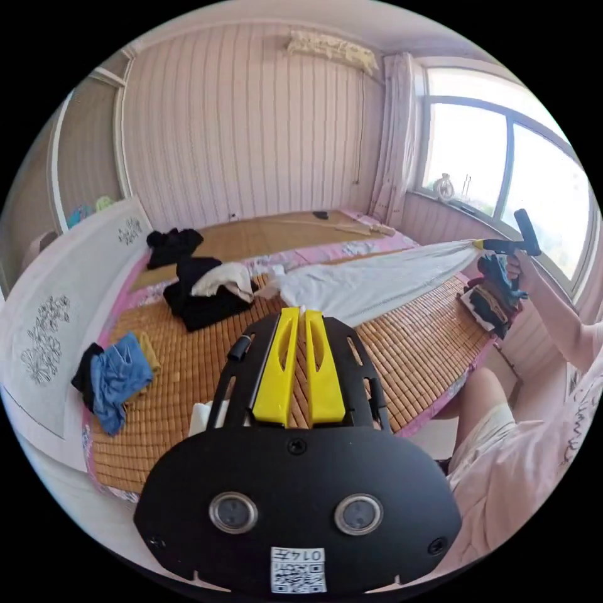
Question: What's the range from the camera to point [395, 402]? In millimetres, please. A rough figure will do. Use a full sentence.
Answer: From where the picture was taken, point [395, 402] is about 423 millimetres away.

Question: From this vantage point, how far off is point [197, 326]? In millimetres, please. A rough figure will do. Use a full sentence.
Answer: The z-distance from the camera to point [197, 326] is 594 millimetres.

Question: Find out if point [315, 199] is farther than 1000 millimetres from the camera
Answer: yes

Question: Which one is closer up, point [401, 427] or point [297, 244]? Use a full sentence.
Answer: Between point [401, 427] and point [297, 244], the one more in the foreground is point [401, 427].

